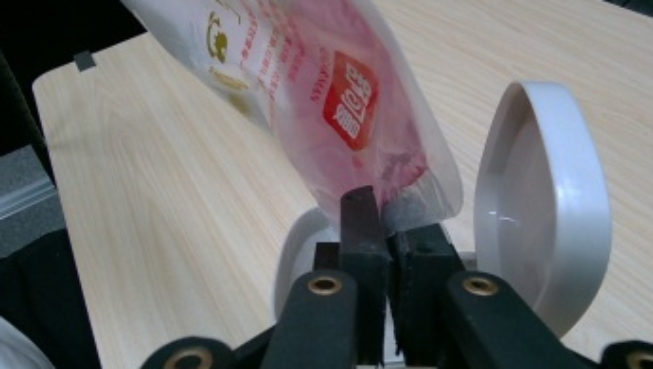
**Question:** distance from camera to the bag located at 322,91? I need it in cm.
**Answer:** around 12.6cm

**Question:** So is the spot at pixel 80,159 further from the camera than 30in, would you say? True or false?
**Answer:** false

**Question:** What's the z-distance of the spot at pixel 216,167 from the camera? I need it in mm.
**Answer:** around 373mm

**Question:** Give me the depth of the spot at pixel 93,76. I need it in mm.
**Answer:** around 510mm

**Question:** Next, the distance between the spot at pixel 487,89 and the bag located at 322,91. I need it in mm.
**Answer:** around 310mm

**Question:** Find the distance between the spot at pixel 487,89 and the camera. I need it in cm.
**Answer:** around 38.7cm

